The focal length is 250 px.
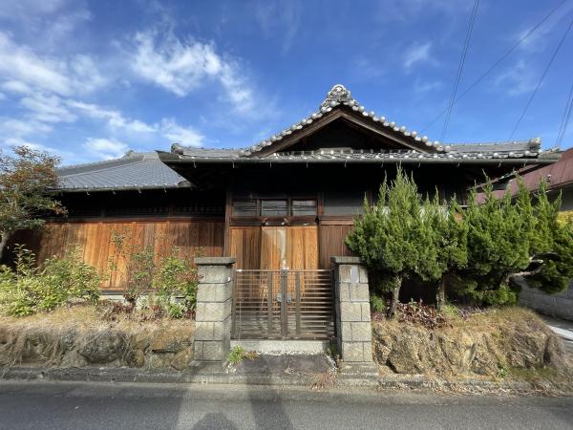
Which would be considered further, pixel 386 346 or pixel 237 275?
pixel 237 275

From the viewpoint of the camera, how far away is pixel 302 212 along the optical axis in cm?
639

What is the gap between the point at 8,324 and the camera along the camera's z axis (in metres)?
4.72

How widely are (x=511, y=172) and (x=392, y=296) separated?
4.31m

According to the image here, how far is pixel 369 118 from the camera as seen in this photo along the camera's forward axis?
21.3ft

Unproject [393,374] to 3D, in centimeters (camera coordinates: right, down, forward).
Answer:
(172, 254, 407)

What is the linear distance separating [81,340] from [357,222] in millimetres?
5459

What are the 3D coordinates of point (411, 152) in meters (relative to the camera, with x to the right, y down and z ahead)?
(3.16, -1.59, 6.46)

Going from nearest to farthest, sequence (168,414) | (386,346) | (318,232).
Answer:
1. (168,414)
2. (386,346)
3. (318,232)

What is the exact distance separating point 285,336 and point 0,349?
5066mm

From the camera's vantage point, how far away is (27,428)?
307 cm

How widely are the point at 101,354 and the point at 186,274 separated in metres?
1.96

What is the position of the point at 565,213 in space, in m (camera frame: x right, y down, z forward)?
(8.71, -0.04, 7.94)

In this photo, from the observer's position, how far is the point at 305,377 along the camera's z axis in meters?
3.98

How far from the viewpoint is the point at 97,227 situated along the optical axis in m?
7.74

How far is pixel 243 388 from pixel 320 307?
6.08 feet

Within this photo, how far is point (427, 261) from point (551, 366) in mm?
2392

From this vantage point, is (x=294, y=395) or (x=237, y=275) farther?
(x=237, y=275)

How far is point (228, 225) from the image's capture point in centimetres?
636

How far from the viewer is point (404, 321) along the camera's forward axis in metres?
4.51

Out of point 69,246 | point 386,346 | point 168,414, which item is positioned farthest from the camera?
point 69,246

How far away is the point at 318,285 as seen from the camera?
4.90 meters
